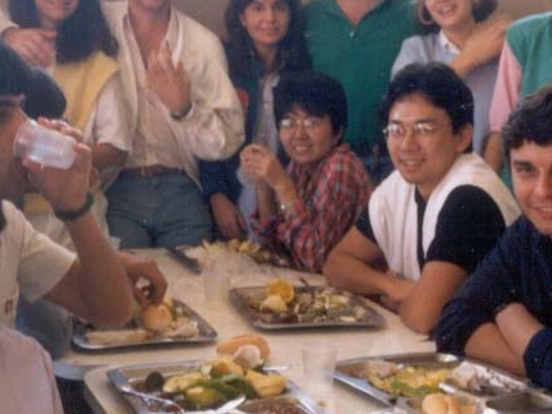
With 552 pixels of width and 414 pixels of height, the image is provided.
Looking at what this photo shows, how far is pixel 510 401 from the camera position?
183 cm

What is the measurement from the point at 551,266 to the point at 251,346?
0.65 meters

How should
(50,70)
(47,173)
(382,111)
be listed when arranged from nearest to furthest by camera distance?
(47,173) < (382,111) < (50,70)

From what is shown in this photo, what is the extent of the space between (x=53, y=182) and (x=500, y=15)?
222cm

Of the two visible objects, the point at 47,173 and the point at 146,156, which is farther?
the point at 146,156

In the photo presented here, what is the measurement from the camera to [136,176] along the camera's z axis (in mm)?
3576

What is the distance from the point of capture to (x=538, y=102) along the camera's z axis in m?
2.17

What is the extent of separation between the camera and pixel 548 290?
216 cm

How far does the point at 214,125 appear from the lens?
3588mm

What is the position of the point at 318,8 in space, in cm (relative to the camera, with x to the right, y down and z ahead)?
(16, -72, 385)

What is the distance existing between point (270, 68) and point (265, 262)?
0.91 m

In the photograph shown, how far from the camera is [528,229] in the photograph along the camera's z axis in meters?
2.24

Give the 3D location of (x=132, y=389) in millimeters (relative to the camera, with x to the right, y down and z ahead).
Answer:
(-262, 332, 1902)

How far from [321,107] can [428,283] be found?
94 cm

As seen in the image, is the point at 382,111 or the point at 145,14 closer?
the point at 382,111

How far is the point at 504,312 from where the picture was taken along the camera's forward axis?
7.01 ft

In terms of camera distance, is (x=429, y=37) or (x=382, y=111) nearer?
(x=382, y=111)

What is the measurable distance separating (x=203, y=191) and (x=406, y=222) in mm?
1099

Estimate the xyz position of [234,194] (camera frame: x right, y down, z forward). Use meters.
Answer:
(-0.15, -0.04, 3.83)

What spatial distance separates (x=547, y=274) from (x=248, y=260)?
44.5 inches

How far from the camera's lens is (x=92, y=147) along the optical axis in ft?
11.2

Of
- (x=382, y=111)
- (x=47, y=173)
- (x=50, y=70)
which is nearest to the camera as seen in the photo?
(x=47, y=173)

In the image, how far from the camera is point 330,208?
3138 millimetres
